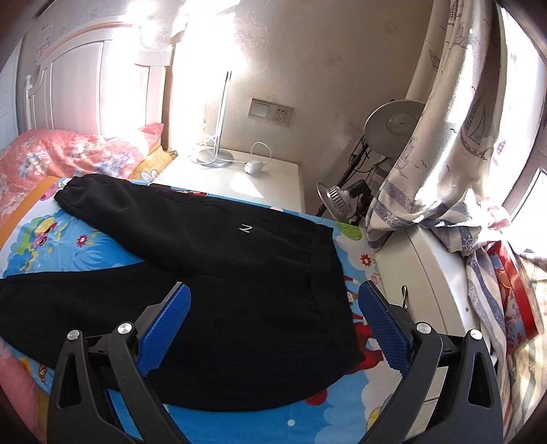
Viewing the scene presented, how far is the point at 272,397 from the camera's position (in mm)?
239

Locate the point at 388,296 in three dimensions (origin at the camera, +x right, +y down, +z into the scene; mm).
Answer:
(284, 171, 440)

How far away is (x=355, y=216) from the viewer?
28.40 inches

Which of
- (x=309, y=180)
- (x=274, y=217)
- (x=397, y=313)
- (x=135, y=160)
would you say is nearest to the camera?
(x=397, y=313)

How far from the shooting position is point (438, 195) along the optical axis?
36.5 cm

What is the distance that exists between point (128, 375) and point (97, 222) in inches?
19.91

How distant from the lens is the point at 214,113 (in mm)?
772

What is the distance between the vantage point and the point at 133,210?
40.8cm

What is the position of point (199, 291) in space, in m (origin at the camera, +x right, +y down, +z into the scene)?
(-0.123, 0.107, 0.324)

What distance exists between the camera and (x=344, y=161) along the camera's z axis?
0.892 metres

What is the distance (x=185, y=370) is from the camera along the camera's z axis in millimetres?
236

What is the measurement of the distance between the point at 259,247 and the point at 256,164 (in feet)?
1.371

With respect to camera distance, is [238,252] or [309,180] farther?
[309,180]

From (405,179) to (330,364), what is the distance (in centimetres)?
41.8

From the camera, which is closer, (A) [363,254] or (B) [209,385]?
(B) [209,385]

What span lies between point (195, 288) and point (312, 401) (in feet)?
0.905

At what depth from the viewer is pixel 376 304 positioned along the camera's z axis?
8.8cm
